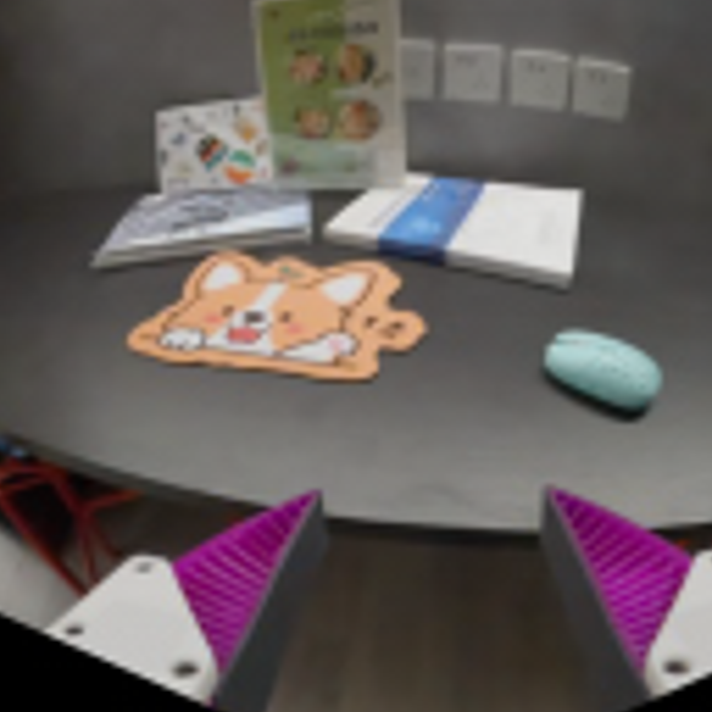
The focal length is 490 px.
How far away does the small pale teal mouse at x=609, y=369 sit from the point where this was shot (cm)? 35.2
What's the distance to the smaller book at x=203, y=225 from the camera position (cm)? 63.3
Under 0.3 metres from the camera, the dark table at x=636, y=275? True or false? False.
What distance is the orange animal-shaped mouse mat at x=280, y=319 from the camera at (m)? 0.471
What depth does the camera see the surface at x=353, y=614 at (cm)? 109.6
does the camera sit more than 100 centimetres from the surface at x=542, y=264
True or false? False.
